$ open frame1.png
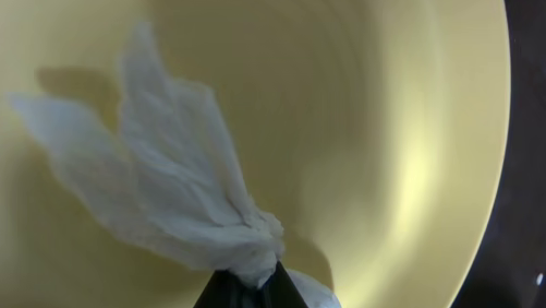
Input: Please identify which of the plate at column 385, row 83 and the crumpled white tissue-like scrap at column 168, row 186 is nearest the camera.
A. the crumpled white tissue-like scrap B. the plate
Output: A. the crumpled white tissue-like scrap
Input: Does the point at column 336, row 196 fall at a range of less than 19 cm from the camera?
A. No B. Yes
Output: B. Yes
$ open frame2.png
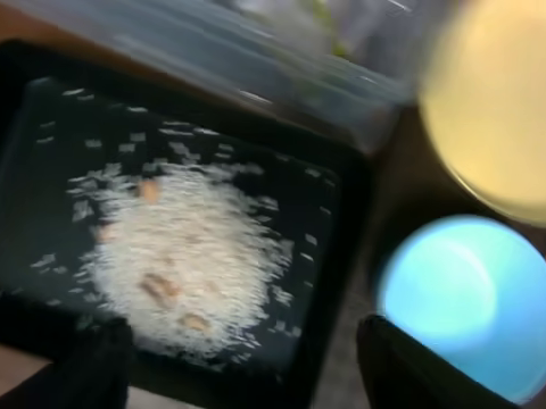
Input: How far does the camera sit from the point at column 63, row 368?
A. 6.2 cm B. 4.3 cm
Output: A. 6.2 cm
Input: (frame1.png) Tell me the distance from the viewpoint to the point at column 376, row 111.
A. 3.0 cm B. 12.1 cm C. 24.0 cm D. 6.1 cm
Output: B. 12.1 cm
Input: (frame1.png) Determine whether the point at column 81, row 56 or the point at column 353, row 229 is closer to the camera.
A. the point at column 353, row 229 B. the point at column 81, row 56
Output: B. the point at column 81, row 56
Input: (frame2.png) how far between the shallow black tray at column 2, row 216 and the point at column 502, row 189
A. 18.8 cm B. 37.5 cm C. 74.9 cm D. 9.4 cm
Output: B. 37.5 cm
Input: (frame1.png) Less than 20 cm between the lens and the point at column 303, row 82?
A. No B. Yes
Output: B. Yes
